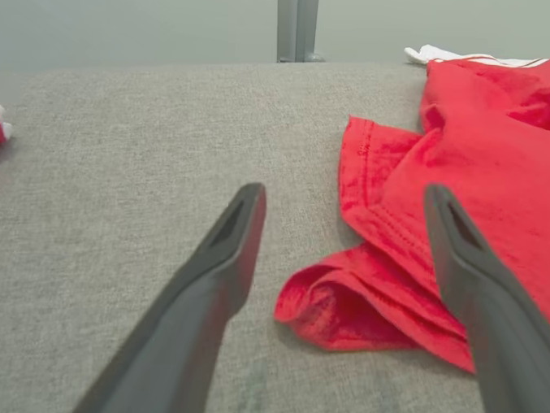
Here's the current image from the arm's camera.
<question>Which one is more distant from the lens: the spot at pixel 478,284 or the spot at pixel 53,379?</question>
<answer>The spot at pixel 53,379.</answer>
<question>camera to the spot at pixel 143,299 distance pls
Measure in m.</question>
<answer>Approximately 0.172 m.</answer>
<question>Compute the depth of the spot at pixel 480,202 in camera coordinates. Measure in m.</question>
<answer>Approximately 0.170 m.</answer>
<question>depth of the spot at pixel 203,176
Measure in m.</question>
<answer>Approximately 0.224 m.</answer>
